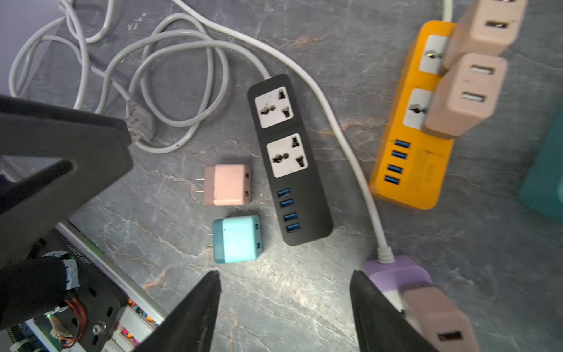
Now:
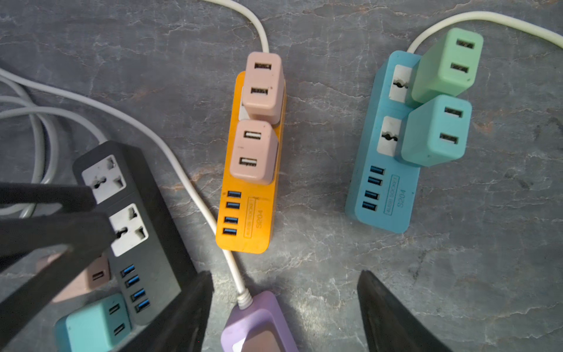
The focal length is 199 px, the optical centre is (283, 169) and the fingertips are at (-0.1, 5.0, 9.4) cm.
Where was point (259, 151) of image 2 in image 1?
[489, 87]
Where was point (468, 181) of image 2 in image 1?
out of view
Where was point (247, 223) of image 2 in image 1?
[414, 176]
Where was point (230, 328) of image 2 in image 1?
[375, 275]
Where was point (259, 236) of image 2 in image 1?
[426, 192]
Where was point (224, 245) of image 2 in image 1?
[383, 192]
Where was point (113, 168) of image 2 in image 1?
[283, 99]
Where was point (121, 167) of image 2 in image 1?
[291, 99]
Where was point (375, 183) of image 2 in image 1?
out of view
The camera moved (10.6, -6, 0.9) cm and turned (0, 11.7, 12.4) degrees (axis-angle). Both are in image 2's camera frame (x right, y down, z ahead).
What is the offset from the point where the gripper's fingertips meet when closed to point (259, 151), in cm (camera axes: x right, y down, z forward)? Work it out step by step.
In image 1: (489, 87)
Lens distortion: small
With the camera's turn undone = (489, 87) rotated by (0, -11.7, -12.4) degrees = (401, 67)
Parallax in x = 401 - 259 = 142 px
Pixels from centre = 401 - 283 = 118 px
Depth = (focal length * move right - pixels from centre * move ahead) / parallax = (199 * 10.6 - 118 * 0.9) / 142 = (2109.4 - 106.2) / 142 = 2003.2 / 142 = 14.1 cm
Right of the camera = (x - centre x) * depth / focal length = (259 - 283) * 14.1 / 199 = -1.7 cm
Down from the camera = (y - centre y) * depth / focal length = (151 - 169) * 14.1 / 199 = -1.3 cm
From the fingertips = (right, down, depth) - fingertips = (-1.7, -1.3, 14.1) - (-0.1, 5.0, 9.4) = (-1.6, -6.3, 4.7) cm
Between the fingers? no
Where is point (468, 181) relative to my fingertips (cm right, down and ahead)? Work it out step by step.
In image 1: out of view, so can't triangulate
Depth by eye ~ 20.6 cm
Right of the camera = (x - centre x) * depth / focal length = (468 - 283) * 20.6 / 199 = 19.2 cm
Down from the camera = (y - centre y) * depth / focal length = (181 - 169) * 20.6 / 199 = 1.2 cm
From the fingertips = (right, down, depth) - fingertips = (19.2, 1.2, 20.6) - (-0.1, 5.0, 9.4) = (19.3, -3.8, 11.2) cm
Between the fingers? no
